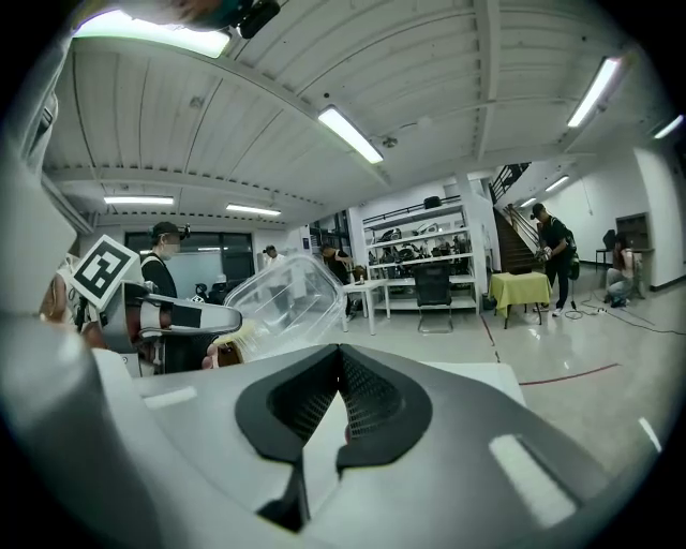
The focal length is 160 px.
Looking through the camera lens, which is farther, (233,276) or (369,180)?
(233,276)

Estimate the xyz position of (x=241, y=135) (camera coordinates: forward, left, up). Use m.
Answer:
(1.560, 1.294, 1.732)

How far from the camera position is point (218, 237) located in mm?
4285

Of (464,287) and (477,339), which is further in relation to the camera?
(464,287)

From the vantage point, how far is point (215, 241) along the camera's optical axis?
13.858 feet

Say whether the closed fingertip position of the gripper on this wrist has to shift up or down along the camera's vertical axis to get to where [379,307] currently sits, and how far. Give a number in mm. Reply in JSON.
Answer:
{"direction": "down", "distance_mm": 740}

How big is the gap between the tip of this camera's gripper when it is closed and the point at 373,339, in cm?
239.6

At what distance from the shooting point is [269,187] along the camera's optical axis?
3.079m

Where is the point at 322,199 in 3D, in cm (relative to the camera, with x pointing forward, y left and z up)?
(422.4, 51.5, 187.0)

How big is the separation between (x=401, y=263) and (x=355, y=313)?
1481mm

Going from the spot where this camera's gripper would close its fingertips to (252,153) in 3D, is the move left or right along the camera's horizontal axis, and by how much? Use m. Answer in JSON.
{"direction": "left", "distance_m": 1.328}

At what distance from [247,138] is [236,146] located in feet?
0.711

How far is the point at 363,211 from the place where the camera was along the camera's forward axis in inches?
284.87

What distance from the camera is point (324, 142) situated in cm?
204.8

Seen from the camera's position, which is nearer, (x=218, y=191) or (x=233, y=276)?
(x=218, y=191)

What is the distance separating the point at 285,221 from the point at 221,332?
227.64 inches

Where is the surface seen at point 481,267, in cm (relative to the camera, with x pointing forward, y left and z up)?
(235.0, -250.5, 1.3)

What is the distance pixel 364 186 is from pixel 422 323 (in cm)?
327.2

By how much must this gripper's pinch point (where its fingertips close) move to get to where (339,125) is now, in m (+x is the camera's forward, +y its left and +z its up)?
(1.264, 0.010, 1.538)

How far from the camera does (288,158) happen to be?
2281 millimetres

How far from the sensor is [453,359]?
138.4cm

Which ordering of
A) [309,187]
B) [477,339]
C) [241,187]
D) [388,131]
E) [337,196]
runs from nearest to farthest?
1. [477,339]
2. [388,131]
3. [241,187]
4. [309,187]
5. [337,196]

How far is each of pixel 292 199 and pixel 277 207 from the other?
2.165 feet

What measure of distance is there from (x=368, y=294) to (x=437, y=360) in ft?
4.106

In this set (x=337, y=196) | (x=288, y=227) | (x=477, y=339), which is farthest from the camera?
(x=288, y=227)

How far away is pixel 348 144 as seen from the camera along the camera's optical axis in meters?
1.891

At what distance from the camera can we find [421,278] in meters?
2.132
